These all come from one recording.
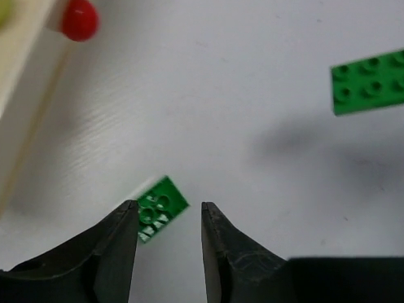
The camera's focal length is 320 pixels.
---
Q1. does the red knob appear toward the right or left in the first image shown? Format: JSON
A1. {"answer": "left"}

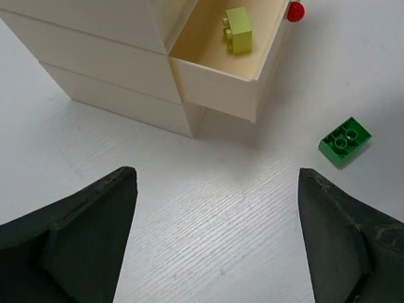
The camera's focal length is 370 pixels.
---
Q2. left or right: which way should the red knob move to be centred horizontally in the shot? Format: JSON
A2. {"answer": "left"}

